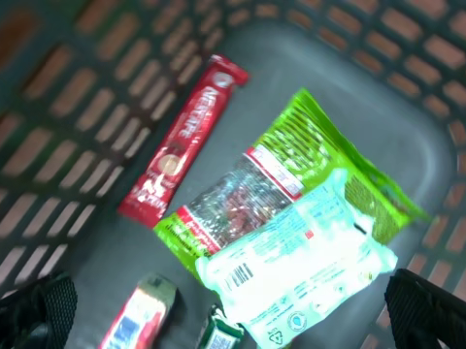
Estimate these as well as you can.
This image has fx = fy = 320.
Prompt: hey which is nearer the gripper tips, the red packet seen at (145, 204) or the pale mint wipes packet seen at (286, 272)? Reply in plain English.
Response: In the comparison of the red packet seen at (145, 204) and the pale mint wipes packet seen at (286, 272), the gripper's nearest is the pale mint wipes packet.

Prompt: At what distance from the camera does the green plastic packet seen at (302, 148) appear? Reply in plain English.
Response: The depth of the green plastic packet seen at (302, 148) is 0.251m.

Prompt: how far left or right do the fingers have to go to be in line with the green plastic packet seen at (302, 148)
Reply in plain English.
Response: The horizontal offset in the image from the tool tip to the green plastic packet seen at (302, 148) is 0.056m right.

